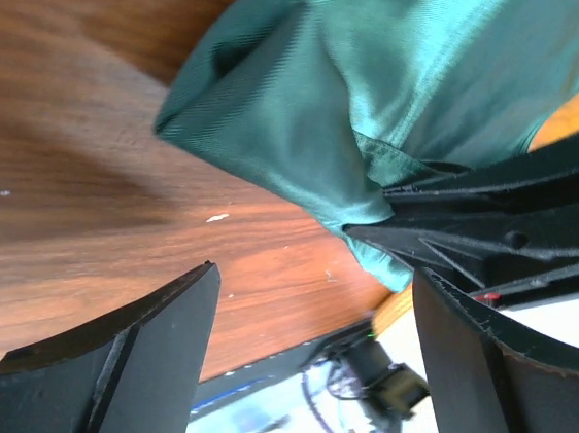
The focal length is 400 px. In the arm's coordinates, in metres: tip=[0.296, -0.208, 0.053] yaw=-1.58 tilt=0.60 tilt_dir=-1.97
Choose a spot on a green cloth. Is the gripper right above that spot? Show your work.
Green cloth: pixel (355, 68)
Where the gripper would land: (260, 188)
Offset right in the picture ≈ 0.042 m
Offset up in the picture ≈ 0.046 m
Picture right, in the arm's axes = (cos(yaw), sin(yaw)) = (cos(-1.58), sin(-1.58)) = (-0.009, -1.000)
Picture up, in the arm's axes = (-sin(yaw), cos(yaw)) = (1.000, -0.009)
Move = offset right × picture right + offset up × picture up = 0.042 × (-0.009, -1.000) + 0.046 × (1.000, -0.009) = (0.046, -0.042) m
Goal = tip + move = (0.296, -0.208) + (0.046, -0.042) = (0.342, -0.250) m
Distance to move = √(0.046² + (-0.042)²) = 0.062 m
Lined up (within 0.02 m)? 0.062 ≥ 0.02, so no
